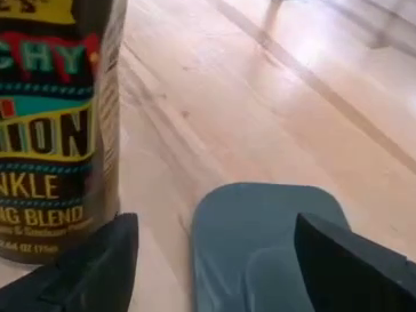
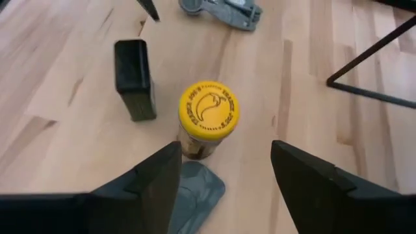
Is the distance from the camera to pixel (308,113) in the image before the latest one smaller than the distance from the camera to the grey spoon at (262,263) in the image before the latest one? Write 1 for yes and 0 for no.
0
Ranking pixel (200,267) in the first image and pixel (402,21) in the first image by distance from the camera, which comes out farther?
The more distant is pixel (402,21) in the first image.
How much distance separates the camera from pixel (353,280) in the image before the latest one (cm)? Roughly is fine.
That's 8cm.
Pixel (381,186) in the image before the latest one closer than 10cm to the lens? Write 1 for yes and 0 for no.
0
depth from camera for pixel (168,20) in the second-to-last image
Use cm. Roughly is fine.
The camera is 25cm from pixel (168,20) in the second-to-last image.
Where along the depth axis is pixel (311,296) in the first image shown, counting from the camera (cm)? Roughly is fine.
10cm, roughly.
